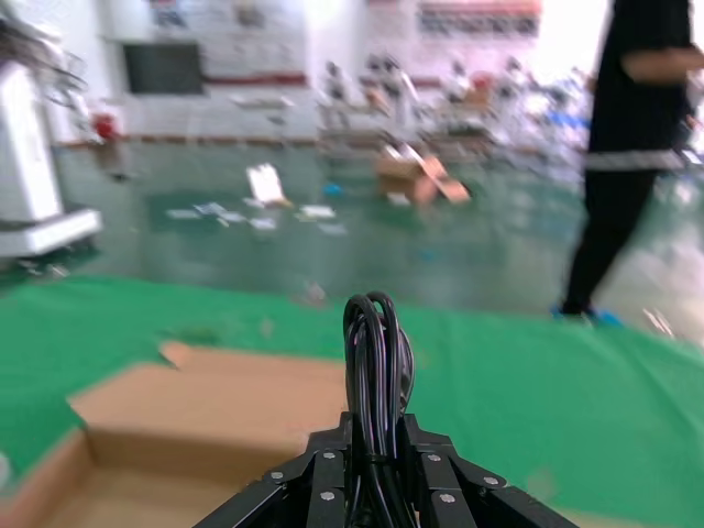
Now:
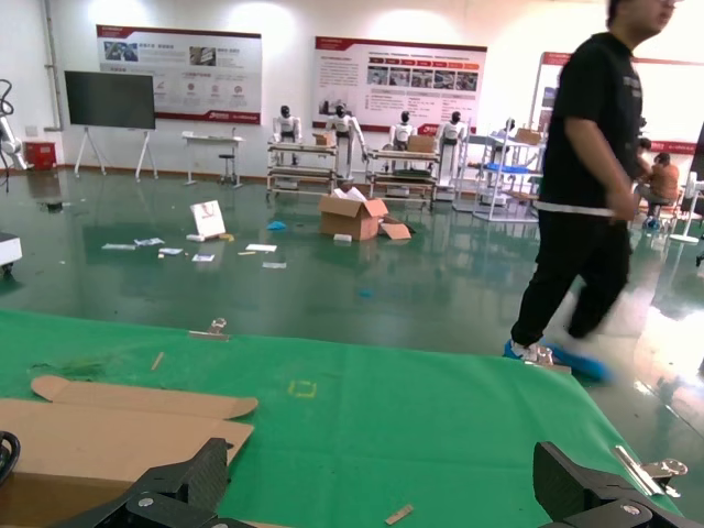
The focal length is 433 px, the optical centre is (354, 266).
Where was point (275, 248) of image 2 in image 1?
[331, 211]
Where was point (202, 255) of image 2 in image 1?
[260, 219]
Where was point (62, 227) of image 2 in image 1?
[128, 196]
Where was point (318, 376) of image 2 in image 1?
[425, 343]
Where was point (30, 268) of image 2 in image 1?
[108, 238]
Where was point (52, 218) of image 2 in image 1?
[119, 188]
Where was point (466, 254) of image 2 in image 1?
[526, 213]
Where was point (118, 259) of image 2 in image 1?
[182, 225]
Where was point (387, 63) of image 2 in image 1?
[437, 8]
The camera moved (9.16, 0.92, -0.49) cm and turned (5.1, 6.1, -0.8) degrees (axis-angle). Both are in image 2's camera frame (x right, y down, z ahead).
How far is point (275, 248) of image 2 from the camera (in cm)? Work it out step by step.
In image 1: (331, 211)
Lens distortion: small
Without the rotation = (331, 211) rotated by (-5.1, -6.1, 0.8) degrees = (285, 249)
Parallax in x = 285 - 275 = 10 px
Pixels from centre = 285 - 354 = -69 px
Depth = (focal length * move right - pixels from centre * move ahead) / parallax = (433 * 9.16 - (-69) * (-0.49)) / 10 = (3966.28 - 33.81) / 10 = 3932.47 / 10 = 393.2 cm
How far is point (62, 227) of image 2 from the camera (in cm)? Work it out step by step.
In image 1: (128, 196)
Lens distortion: small
Without the rotation = (128, 196) rotated by (-5.1, -6.1, 0.8) degrees = (69, 228)
Parallax in x = 69 - 62 = 7 px, too small to triangulate
Estimated depth ≈ 405.9 cm
